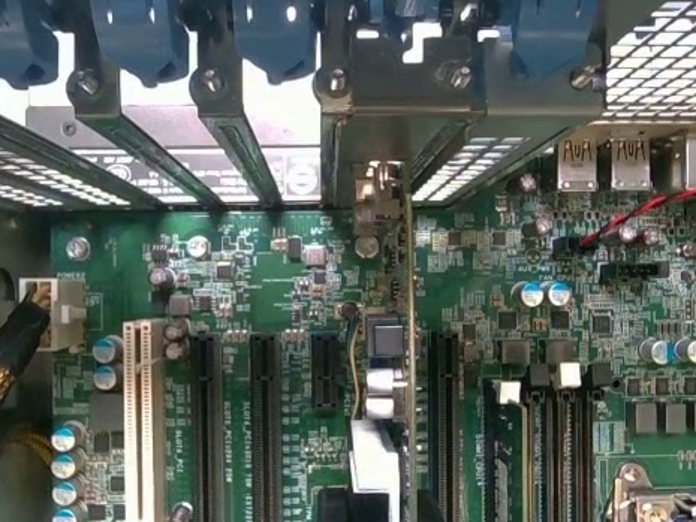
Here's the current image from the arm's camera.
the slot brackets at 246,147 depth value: 0.121 meters.
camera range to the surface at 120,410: 0.198 meters.
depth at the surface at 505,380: 0.190 meters.
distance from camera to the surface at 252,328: 0.205 meters.
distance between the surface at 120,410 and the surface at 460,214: 0.137 meters.
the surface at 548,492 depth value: 0.204 meters.
